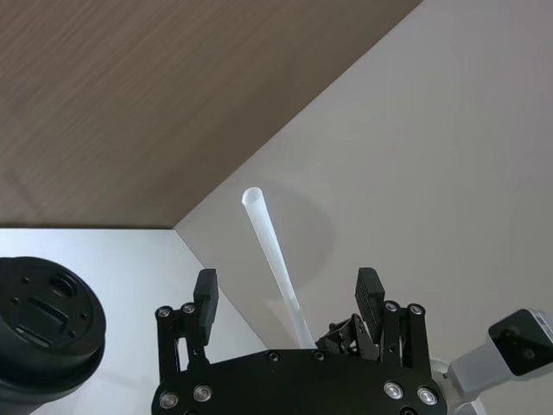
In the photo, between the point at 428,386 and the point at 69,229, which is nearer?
the point at 428,386

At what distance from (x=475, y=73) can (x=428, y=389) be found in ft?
2.015

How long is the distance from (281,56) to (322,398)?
0.442 metres

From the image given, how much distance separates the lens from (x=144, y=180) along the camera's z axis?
49.7cm

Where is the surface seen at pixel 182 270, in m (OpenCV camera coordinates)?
(-0.175, 0.115, 0.641)

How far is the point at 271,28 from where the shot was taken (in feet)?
1.300

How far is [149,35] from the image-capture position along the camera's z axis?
290 millimetres

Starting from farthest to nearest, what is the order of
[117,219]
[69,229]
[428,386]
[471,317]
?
[471,317] → [117,219] → [69,229] → [428,386]

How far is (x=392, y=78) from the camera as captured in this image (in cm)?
61.2

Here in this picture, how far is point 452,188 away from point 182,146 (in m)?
0.457

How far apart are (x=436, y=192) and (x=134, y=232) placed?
54.0 centimetres

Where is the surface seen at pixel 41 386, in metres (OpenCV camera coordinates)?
(-0.123, 0.092, 0.176)

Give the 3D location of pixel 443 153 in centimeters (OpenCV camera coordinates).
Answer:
(29.4, -9.7, 59.3)

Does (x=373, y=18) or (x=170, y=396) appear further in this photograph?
(x=373, y=18)

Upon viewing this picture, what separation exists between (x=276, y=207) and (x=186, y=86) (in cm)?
35.3

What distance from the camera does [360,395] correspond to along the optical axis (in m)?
0.115

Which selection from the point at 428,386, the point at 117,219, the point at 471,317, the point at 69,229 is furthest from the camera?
the point at 471,317

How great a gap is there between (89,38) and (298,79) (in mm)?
361

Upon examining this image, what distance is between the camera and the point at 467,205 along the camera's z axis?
1.920ft

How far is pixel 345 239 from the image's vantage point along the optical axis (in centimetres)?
64.9

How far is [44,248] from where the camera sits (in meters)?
0.385

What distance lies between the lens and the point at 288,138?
67.7 centimetres

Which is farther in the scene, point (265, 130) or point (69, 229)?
point (265, 130)
